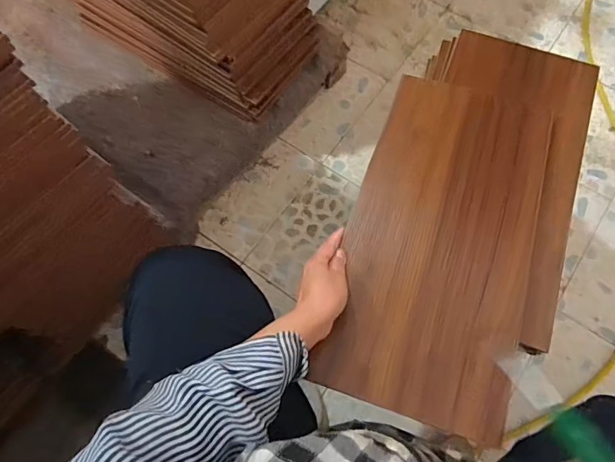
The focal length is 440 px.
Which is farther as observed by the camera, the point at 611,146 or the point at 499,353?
the point at 611,146

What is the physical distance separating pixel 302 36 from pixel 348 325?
2.127 ft

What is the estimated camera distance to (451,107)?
2.243 feet

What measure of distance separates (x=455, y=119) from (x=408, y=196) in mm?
162

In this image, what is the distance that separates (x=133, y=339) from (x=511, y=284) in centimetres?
44.8

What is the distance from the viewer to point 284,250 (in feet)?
3.23

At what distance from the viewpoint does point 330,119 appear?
1.13m

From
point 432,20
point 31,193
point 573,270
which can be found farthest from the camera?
point 432,20

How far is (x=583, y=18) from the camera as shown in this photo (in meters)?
1.21

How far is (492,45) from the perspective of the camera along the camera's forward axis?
0.74m

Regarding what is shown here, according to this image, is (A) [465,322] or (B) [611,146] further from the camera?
(B) [611,146]

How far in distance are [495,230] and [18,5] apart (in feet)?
4.06

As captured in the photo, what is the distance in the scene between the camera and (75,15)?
1101mm

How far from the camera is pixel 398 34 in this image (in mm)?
1217

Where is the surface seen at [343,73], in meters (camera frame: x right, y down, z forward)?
(0.098, -0.412, 1.158)

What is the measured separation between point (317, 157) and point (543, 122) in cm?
54.2

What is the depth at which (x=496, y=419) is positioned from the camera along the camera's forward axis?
473mm

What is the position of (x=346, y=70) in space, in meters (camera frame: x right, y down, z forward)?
(0.106, -0.424, 1.165)

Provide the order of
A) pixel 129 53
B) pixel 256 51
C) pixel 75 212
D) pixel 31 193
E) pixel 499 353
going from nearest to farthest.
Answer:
pixel 499 353 → pixel 31 193 → pixel 75 212 → pixel 256 51 → pixel 129 53

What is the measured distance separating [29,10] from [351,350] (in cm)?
115.9

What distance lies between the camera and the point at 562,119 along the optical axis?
0.68 m

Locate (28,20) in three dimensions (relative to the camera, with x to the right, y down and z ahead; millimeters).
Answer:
(-674, -511, 1105)

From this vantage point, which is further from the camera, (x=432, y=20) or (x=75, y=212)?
(x=432, y=20)
